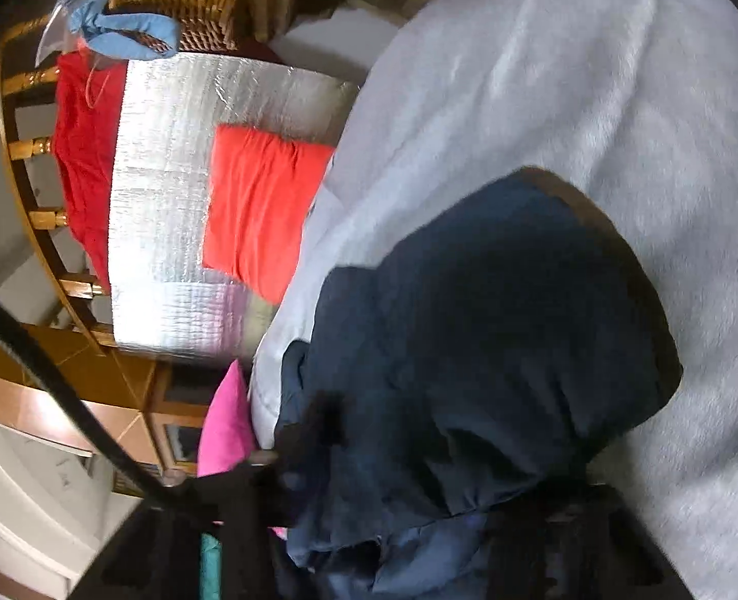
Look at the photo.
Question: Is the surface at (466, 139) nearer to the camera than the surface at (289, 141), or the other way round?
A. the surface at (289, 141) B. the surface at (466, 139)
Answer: B. the surface at (466, 139)

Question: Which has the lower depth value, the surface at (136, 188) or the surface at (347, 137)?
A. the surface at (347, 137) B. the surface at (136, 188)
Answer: A. the surface at (347, 137)

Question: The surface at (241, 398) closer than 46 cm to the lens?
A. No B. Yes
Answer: A. No

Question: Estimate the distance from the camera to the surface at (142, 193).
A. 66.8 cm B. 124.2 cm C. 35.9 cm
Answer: A. 66.8 cm

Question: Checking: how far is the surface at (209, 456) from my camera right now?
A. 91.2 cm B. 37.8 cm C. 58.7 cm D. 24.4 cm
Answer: C. 58.7 cm

